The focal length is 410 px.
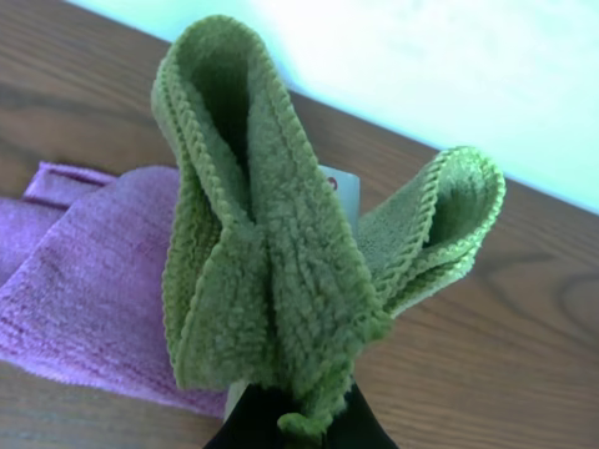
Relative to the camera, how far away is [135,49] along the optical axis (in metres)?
0.285

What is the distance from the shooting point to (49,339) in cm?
18.1

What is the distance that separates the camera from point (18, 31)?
25.7 cm

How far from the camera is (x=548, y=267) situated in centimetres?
38.0

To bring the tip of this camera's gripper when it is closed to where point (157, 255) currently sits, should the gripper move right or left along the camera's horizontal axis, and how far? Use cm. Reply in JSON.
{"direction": "left", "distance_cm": 7.4}

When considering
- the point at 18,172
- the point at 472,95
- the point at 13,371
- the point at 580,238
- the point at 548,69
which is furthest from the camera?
the point at 580,238

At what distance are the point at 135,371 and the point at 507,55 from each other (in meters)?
0.324

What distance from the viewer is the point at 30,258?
184 millimetres

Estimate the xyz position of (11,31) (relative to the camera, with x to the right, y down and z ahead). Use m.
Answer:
(-0.183, -0.123, 0.256)

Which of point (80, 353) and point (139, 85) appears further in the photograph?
point (139, 85)

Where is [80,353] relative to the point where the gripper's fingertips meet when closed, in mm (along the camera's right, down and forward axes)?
(-101, 26, 92)

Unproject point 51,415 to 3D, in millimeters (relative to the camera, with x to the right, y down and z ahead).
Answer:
(-127, 98, 205)

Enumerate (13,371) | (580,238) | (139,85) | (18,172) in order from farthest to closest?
(580,238), (139,85), (18,172), (13,371)

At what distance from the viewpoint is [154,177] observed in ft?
0.769

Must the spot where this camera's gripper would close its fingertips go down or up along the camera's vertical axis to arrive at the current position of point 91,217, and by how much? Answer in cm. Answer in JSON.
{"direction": "up", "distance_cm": 3.7}

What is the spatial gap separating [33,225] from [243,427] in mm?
177

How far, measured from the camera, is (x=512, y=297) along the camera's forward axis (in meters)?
0.352

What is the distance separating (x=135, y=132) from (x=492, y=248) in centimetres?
30.6

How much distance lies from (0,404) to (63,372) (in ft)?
0.152

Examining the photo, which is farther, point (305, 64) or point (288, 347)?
point (305, 64)

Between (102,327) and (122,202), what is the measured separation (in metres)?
0.064

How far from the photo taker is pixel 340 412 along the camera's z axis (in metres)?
0.064

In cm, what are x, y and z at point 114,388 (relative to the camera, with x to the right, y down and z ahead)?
(-9.3, 8.3, 20.2)

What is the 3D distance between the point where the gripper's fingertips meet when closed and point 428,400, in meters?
0.236

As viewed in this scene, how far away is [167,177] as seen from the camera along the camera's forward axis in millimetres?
240

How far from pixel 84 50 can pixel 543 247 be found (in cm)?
41.9

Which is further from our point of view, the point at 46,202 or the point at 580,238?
the point at 580,238
